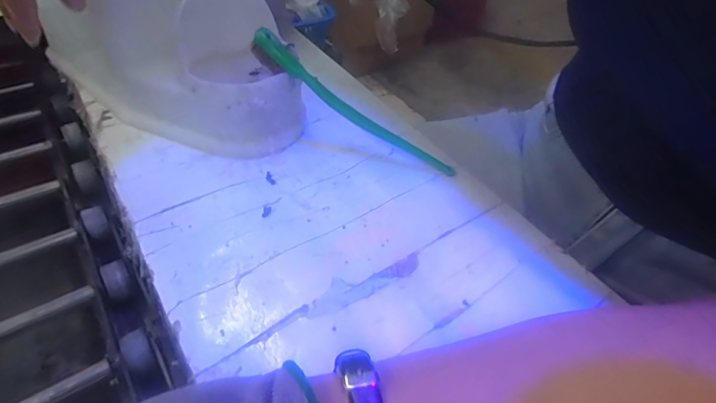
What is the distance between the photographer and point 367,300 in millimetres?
256

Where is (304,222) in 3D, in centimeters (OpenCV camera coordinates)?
(-3.5, 1.4, 29.8)

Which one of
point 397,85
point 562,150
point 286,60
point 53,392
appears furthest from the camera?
point 397,85

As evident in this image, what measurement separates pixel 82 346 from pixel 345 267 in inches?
11.90

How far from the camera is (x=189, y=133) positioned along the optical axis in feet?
1.108

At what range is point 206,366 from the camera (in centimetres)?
22.1

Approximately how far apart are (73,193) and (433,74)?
1.967m

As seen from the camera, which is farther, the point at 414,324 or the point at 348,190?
the point at 348,190

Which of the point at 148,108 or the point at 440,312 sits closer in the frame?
the point at 440,312

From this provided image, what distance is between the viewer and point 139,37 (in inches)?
12.69

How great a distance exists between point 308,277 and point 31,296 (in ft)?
1.205

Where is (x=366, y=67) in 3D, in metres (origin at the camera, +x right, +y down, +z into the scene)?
(0.036, -0.594, 2.001)

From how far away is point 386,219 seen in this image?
30.3 cm

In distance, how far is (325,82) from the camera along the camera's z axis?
0.431 meters

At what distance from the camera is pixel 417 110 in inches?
76.06

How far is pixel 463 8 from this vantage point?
2290 mm

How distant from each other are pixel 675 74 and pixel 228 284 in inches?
15.51

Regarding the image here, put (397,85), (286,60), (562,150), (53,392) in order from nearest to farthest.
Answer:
(53,392)
(286,60)
(562,150)
(397,85)

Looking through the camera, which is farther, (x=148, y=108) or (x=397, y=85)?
(x=397, y=85)

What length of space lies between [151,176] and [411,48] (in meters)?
2.067

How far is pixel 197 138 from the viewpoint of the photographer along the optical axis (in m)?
0.338

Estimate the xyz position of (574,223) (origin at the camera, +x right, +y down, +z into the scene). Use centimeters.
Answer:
(18.2, 1.9, 38.0)

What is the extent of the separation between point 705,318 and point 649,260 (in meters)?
0.165
